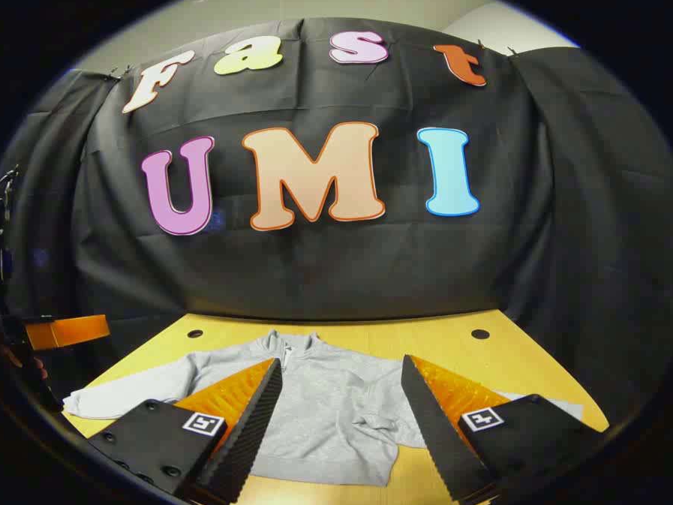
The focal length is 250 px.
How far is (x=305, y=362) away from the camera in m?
0.501

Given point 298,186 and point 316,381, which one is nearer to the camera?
point 316,381

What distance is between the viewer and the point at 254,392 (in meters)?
0.099

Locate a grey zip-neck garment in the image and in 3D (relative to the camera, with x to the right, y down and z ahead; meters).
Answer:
(325, 404), at (-0.023, 0.319, 0.363)

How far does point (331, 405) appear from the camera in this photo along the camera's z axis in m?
0.362

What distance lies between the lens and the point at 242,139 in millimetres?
629

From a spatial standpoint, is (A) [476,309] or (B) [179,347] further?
(A) [476,309]

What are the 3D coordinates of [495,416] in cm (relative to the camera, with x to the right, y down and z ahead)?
(6.2, 7.2, 5.7)

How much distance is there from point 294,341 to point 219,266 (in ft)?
1.206

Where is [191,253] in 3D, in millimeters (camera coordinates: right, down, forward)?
(-488, -1, 708)

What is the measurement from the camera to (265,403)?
0.101m

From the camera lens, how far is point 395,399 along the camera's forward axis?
0.401 m

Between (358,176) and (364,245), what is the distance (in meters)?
0.232

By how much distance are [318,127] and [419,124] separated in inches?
12.91

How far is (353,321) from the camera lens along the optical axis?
77.7cm

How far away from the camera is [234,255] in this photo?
71.3 centimetres

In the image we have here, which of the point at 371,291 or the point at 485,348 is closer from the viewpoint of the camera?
the point at 485,348

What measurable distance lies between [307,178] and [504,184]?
0.686 meters
